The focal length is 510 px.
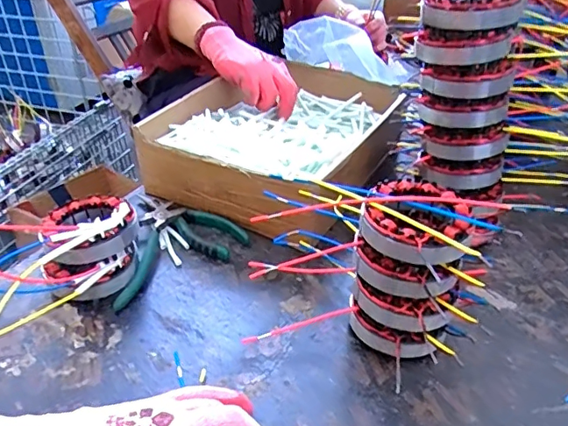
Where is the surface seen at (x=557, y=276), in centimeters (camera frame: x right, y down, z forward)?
(28.7, 6.7, 53.4)

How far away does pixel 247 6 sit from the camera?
3.358ft

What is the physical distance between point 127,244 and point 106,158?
0.963 m

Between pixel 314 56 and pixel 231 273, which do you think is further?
pixel 314 56

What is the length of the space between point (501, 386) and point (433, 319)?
0.083 meters

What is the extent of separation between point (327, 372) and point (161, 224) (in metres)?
0.245

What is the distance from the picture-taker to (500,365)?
43.7 centimetres

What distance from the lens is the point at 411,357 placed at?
1.419 feet

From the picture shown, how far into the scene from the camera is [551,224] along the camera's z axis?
62.0 cm

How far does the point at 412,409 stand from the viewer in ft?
1.309

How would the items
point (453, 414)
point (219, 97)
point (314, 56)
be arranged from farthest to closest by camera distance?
1. point (314, 56)
2. point (219, 97)
3. point (453, 414)

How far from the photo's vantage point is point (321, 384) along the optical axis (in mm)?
421

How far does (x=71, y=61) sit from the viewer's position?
1.336 meters

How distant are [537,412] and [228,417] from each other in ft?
0.817

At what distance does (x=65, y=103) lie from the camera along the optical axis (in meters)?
1.461

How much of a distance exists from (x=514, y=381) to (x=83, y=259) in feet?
1.261

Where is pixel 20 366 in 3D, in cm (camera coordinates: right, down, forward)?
(-22.0, 12.8, 42.6)

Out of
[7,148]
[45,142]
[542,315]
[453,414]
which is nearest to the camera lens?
[453,414]

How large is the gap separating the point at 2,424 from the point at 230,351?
191 mm

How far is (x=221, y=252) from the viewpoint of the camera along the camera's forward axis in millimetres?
536

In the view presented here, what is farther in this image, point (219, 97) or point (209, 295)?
point (219, 97)

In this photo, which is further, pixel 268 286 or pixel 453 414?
pixel 268 286

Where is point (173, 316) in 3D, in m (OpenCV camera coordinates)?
(-0.102, 0.096, 0.472)
